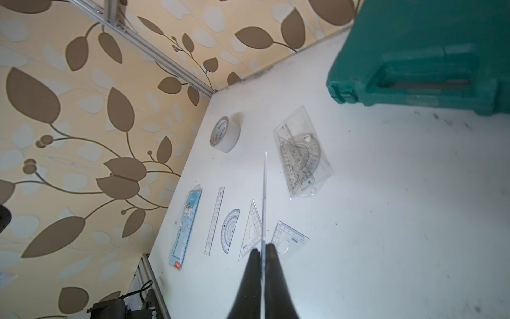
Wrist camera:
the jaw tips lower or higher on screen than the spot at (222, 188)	lower
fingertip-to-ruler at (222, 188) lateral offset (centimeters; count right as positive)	-11
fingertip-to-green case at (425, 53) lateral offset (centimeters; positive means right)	+18
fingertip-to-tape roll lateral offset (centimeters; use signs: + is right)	-9
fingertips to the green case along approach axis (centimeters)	16
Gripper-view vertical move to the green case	up
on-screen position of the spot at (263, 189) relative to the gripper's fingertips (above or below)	above
